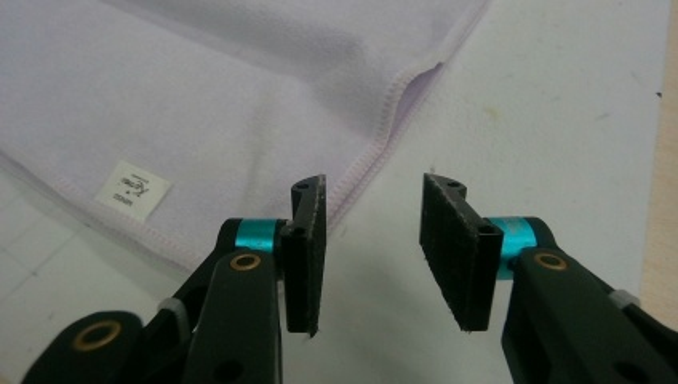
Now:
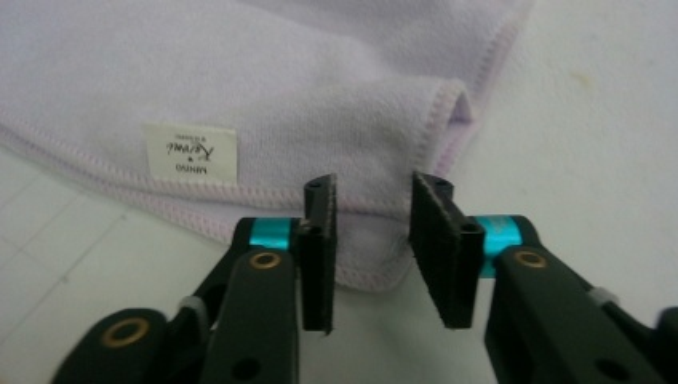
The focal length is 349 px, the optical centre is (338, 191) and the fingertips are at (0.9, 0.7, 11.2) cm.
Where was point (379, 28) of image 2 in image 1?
[314, 69]
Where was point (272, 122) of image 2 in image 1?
[215, 150]
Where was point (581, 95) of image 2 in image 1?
[488, 126]
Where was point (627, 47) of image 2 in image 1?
[538, 84]
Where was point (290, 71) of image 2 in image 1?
[236, 106]
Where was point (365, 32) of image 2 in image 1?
[303, 73]
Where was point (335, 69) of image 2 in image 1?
[272, 104]
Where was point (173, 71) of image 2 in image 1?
[141, 106]
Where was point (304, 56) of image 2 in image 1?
[250, 93]
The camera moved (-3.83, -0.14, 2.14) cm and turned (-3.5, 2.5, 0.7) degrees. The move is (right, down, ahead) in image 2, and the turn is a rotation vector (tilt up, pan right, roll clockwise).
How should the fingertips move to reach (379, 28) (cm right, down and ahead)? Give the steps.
Match in image 1: (314, 69)
Lens distortion: small
Corrected for the turn = (314, 69) rotated by (3.5, -2.5, -0.7) degrees = (296, 44)
Disparity in x = 296 - 379 = -83 px
Pixels from centre = 296 - 338 = -42 px
Depth = (focal length × move right - pixels from centre × move ahead) / disparity = (349 × (-3.83) - (-42) × 2.14) / (-83) = (-1336.67 - (-89.88)) / (-83) = -1246.79 / (-83) = 15.0 cm
Right of the camera = (x - centre x) × depth / focal length = (379 - 338) × 15.0 / 349 = 1.8 cm
Down from the camera = (y - centre y) × depth / focal length = (28 - 191) × 15.0 / 349 = -7.0 cm
From the fingertips = (right, down, depth) - fingertips = (1.8, -7.0, 15.0) - (0.9, 0.7, 11.2) = (0.9, -7.7, 3.8) cm
Is that point where the fingertips would close? no
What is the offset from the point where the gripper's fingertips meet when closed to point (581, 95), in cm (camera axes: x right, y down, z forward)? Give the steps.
Match in image 1: (488, 126)
Lens distortion: small
Corrected for the turn = (488, 126) rotated by (3.5, -2.5, -0.7) degrees = (471, 103)
Disparity in x = 471 - 581 = -110 px
Pixels from centre = 471 - 338 = 133 px
Depth = (focal length × move right - pixels from centre × move ahead) / disparity = (349 × (-3.83) - 133 × 2.14) / (-110) = (-1336.67 - 284.62) / (-110) = -1621.29 / (-110) = 14.7 cm
Right of the camera = (x - centre x) × depth / focal length = (581 - 338) × 14.7 / 349 = 10.2 cm
Down from the camera = (y - centre y) × depth / focal length = (95 - 191) × 14.7 / 349 = -4.0 cm
From the fingertips = (right, down, depth) - fingertips = (10.2, -4.0, 14.7) - (0.9, 0.7, 11.2) = (9.3, -4.7, 3.5) cm
Is that point where the fingertips would close? no
